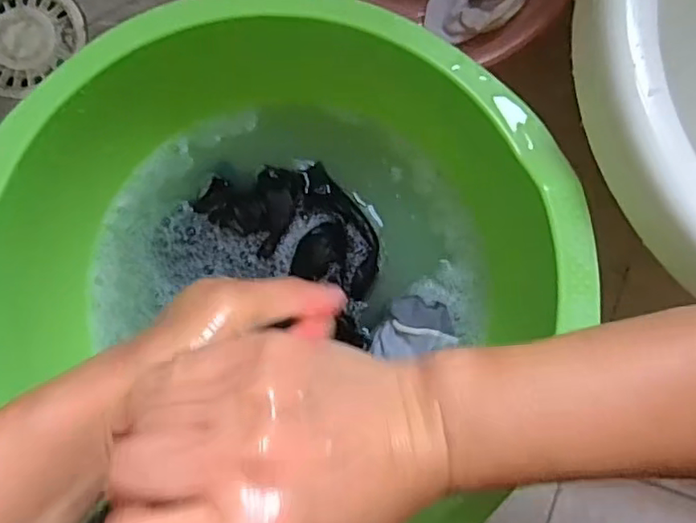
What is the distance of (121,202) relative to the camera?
0.489 metres

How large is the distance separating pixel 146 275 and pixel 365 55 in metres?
0.245

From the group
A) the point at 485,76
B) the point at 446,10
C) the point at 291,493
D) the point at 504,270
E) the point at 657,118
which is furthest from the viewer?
the point at 446,10

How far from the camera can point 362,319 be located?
48.3cm

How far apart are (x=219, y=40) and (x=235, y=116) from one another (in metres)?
0.058

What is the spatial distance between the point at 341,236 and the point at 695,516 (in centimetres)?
40.3

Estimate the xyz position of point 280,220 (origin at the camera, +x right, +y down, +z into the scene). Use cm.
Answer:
(-5.2, -3.3, 48.2)

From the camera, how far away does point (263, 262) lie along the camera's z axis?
0.486 meters

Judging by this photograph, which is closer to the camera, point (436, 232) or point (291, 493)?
point (291, 493)

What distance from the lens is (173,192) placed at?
49.3 centimetres

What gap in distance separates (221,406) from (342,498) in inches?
1.89

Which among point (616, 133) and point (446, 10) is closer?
point (616, 133)

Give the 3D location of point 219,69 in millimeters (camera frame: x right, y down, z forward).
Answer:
(-100, -151, 480)

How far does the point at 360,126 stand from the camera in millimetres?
499

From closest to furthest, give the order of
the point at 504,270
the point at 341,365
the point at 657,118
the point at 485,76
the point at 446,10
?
the point at 341,365, the point at 657,118, the point at 485,76, the point at 504,270, the point at 446,10

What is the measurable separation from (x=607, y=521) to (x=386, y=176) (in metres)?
0.361

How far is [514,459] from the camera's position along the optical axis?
20.9cm

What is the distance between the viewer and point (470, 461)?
0.698 ft

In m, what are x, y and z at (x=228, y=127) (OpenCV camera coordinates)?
(-0.096, -0.109, 0.496)

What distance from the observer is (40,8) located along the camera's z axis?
0.584 meters

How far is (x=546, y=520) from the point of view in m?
0.523

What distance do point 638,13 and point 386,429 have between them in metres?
0.272

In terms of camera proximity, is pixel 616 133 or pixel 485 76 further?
pixel 485 76
